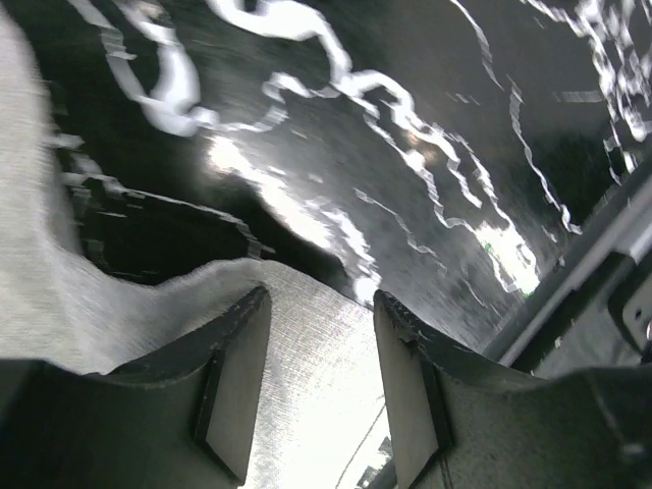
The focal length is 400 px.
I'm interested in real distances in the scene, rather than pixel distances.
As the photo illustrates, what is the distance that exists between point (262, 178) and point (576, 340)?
0.21m

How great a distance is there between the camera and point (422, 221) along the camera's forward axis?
6.74 inches

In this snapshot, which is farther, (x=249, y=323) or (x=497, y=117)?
(x=497, y=117)

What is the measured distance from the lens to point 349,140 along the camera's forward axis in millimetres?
150

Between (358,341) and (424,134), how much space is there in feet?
0.30

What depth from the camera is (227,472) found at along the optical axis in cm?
9.3

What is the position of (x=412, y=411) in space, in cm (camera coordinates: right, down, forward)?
(2.0, 3.8, 9.2)

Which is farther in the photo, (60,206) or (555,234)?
(555,234)

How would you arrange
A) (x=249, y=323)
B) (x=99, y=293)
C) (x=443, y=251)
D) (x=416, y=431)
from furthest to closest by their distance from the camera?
(x=443, y=251) → (x=99, y=293) → (x=249, y=323) → (x=416, y=431)

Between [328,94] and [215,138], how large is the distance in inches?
1.71

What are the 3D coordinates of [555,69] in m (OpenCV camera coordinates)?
(0.103, -0.081, 0.178)

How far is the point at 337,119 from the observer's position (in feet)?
0.48

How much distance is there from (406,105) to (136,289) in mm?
121

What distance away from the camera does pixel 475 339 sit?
201 mm

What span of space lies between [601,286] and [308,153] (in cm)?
19.5

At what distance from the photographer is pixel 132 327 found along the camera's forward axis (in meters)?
0.14

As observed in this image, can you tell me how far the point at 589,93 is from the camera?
18.9 centimetres

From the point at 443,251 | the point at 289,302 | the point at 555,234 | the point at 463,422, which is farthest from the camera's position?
the point at 555,234

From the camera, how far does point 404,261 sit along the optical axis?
0.568 ft

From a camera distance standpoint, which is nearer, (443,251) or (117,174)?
(117,174)

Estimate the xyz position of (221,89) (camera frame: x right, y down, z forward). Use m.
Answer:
(-0.035, -0.052, 0.129)

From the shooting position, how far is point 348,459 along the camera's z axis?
18.8 centimetres
